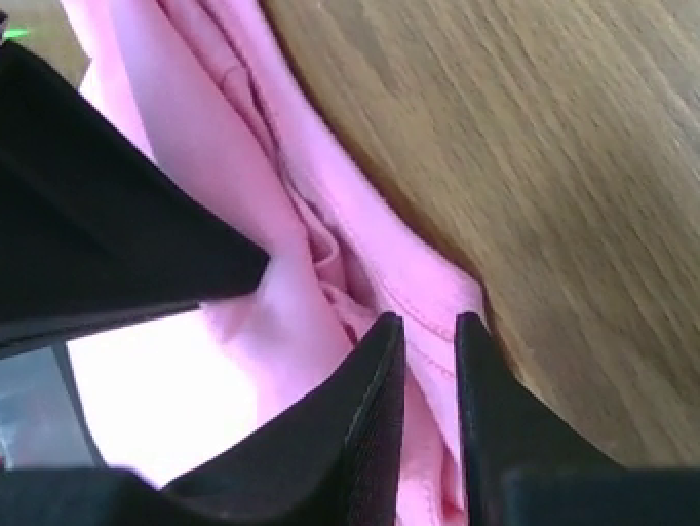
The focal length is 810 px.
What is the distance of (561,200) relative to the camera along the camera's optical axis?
150 millimetres

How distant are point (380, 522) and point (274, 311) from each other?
0.377 ft

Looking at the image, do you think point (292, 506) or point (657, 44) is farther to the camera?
point (657, 44)

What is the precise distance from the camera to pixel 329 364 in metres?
0.21

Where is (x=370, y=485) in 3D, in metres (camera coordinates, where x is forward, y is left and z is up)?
(0.099, -0.003, -0.027)

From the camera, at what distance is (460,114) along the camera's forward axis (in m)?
0.17

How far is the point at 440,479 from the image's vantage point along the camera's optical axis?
0.18m

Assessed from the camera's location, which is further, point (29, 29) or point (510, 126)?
point (29, 29)

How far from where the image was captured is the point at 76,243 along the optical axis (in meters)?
0.19

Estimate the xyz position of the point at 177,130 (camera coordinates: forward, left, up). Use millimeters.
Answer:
(217, 44, 35)

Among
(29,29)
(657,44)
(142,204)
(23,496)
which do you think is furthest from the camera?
(29,29)

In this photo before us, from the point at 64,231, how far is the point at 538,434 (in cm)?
13.1

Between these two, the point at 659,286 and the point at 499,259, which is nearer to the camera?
the point at 659,286

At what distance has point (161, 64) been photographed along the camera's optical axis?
21.8cm

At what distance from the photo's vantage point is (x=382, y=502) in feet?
0.37

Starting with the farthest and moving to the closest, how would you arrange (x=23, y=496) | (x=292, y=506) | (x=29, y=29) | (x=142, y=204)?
(x=29, y=29)
(x=142, y=204)
(x=292, y=506)
(x=23, y=496)

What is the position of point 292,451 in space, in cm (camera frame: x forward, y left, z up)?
(8.8, 0.6, -2.0)

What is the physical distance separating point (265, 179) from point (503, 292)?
0.08 metres

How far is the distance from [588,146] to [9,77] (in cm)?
12.5

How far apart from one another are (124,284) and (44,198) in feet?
0.08

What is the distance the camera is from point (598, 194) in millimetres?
142

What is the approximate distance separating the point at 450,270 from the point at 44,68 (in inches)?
3.90

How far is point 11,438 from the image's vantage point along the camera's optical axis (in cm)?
85.0
